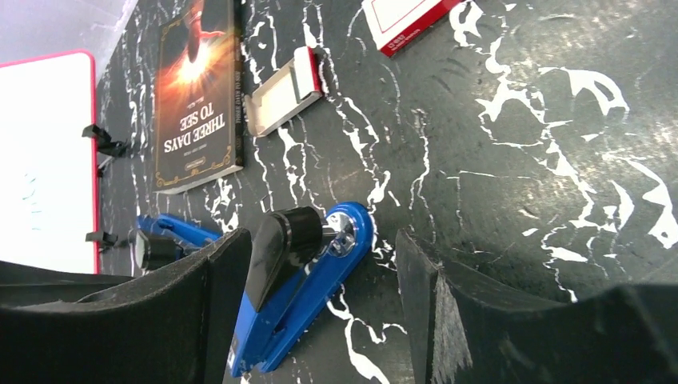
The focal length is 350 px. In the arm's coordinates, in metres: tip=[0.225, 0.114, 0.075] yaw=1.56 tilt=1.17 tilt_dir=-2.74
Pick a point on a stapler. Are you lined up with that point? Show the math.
Stapler: at (309, 247)
Where the gripper would land if lowered vertically: (404, 236)
Error right in the image ~ -0.029 m
Error up in the image ~ -0.005 m
Image right, in the arm's axes = (cos(yaw), sin(yaw)) = (cos(1.56), sin(1.56)) = (0.011, 1.000)
Image up, in the arm's axes = (-sin(yaw), cos(yaw)) = (-1.000, 0.011)
Move = error right * image right + error up * image up = -0.029 * (0.011, 1.000) + (-0.005) * (-1.000, 0.011) = (0.005, -0.029) m
Target = tip + move = (0.225, 0.114) + (0.005, -0.029) = (0.230, 0.085) m
Distance to move = sqrt(0.005**2 + (-0.029)**2) = 0.029 m
Lined up (within 0.02 m)? 0.029 >= 0.02, so no
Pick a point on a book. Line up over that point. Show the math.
Book: at (198, 99)
Where the gripper would land if lowered vertically: (404, 236)
Error right in the image ~ -0.234 m
Error up in the image ~ 0.145 m
Image right, in the arm's axes = (cos(yaw), sin(yaw)) = (cos(1.56), sin(1.56)) = (0.011, 1.000)
Image up, in the arm's axes = (-sin(yaw), cos(yaw)) = (-1.000, 0.011)
Move = error right * image right + error up * image up = -0.234 * (0.011, 1.000) + 0.145 * (-1.000, 0.011) = (-0.148, -0.232) m
Target = tip + move = (0.225, 0.114) + (-0.148, -0.232) = (0.077, -0.118) m
Distance to move = sqrt((-0.148)**2 + (-0.232)**2) = 0.275 m
Lined up to begin with (within 0.02 m)? 0.275 >= 0.02, so no
